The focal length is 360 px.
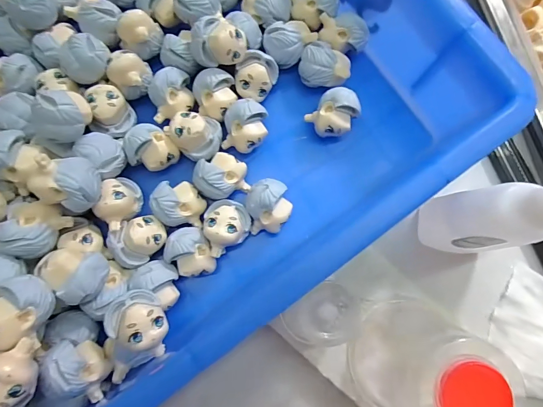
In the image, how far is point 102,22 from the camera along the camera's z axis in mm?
193

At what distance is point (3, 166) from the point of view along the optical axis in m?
0.160

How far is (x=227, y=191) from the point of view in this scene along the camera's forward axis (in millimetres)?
186

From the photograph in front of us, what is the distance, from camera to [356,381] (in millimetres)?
185

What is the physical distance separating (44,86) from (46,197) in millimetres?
67

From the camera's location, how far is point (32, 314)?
0.141 metres

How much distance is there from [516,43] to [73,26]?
25.8 centimetres

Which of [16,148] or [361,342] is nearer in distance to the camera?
[16,148]

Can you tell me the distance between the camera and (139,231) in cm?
17.5

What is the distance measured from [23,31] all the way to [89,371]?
0.579 feet

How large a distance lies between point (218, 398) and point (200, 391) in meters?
0.011

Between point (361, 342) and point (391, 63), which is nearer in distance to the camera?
point (361, 342)

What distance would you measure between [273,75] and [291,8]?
45mm

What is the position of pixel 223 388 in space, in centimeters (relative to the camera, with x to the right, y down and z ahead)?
(-2.6, 9.8, 19.0)

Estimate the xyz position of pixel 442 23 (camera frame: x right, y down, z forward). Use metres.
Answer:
(0.081, -0.085, 0.169)

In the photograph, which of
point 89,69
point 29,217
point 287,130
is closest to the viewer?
point 29,217

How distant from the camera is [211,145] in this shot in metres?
0.190

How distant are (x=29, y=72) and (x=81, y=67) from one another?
3.3 centimetres

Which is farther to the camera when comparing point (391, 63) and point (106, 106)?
point (391, 63)

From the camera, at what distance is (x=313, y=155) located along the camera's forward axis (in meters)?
0.210

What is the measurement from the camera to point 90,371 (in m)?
0.153

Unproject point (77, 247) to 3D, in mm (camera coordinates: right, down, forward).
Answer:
(-90, 21, 166)

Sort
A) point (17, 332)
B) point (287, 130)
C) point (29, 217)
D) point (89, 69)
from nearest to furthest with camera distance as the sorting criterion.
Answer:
1. point (17, 332)
2. point (29, 217)
3. point (89, 69)
4. point (287, 130)
